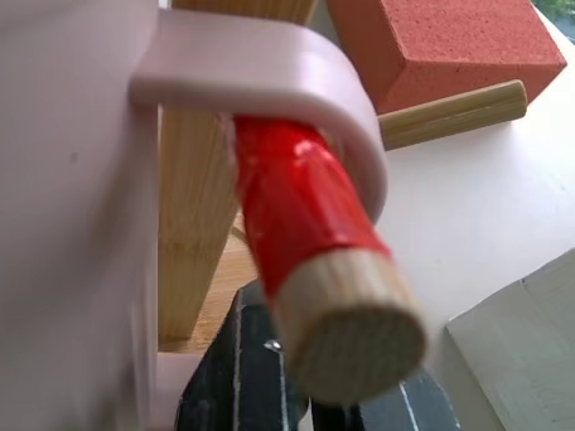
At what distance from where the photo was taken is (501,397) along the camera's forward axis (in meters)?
0.239

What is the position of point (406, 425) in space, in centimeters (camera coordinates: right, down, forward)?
(1.5, 2.6, 6.3)

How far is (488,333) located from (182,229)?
17.2 centimetres

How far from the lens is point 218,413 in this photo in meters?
0.061

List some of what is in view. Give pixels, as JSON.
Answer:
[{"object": "red-tipped peg", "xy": [312, 219]}]

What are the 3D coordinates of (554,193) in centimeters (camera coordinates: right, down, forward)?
(17.9, -1.5, 35.2)

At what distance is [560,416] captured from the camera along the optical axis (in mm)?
215

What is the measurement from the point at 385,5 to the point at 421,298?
183 mm

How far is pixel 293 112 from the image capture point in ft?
0.190

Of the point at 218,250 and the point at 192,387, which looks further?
the point at 218,250

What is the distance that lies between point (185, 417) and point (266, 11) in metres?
0.059

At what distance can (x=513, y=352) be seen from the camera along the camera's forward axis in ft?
0.750

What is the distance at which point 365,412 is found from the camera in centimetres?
6.3

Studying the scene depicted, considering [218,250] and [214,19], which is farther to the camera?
[218,250]

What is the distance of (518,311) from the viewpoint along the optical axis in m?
0.223

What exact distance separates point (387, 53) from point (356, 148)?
0.275 m

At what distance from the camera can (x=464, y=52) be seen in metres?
0.311

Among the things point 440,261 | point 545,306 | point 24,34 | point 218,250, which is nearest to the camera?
point 24,34
